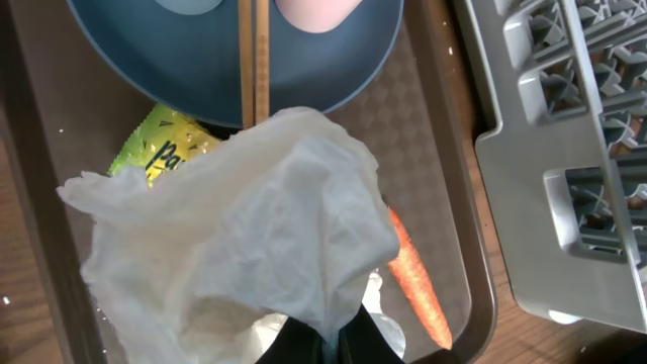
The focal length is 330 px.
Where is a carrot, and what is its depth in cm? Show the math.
Position in the image: (407, 269)
Endpoints: (401, 288), (427, 275)
Size in the image = √((427 - 401)² + (288 - 275)²) = 29 px
Actual size ≈ 2.2 cm
Distance = focal length × actual size / size in the image = 330 × 2.2 / 29 = 25.0 cm
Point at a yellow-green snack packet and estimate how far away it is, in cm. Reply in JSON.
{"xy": [169, 140], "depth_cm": 20.9}
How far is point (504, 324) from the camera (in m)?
0.290
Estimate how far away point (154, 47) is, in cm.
21.6
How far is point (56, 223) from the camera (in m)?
0.205
